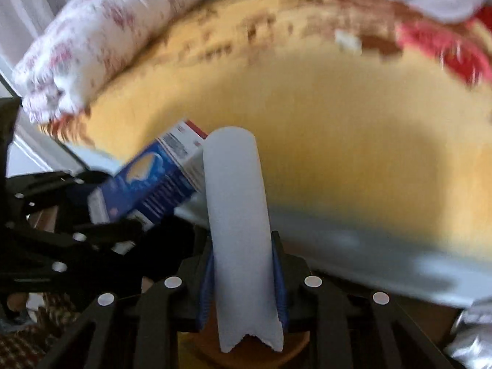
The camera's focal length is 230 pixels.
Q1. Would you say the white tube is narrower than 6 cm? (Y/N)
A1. Y

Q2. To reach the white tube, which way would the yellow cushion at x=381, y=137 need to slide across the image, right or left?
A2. left

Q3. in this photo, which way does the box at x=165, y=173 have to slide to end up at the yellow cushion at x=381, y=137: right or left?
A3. right

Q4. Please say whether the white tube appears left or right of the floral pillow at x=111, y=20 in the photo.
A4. right

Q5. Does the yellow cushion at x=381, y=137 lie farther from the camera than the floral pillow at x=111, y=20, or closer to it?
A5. closer

